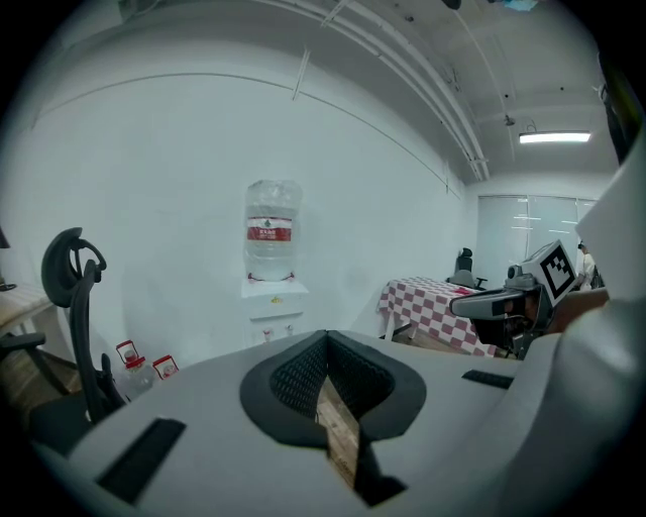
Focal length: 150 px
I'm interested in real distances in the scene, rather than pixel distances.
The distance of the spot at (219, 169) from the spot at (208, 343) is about 37 inches.
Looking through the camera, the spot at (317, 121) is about 32 inches away.
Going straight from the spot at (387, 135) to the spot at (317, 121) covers 29 inches.
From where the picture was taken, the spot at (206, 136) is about 21 inches away.
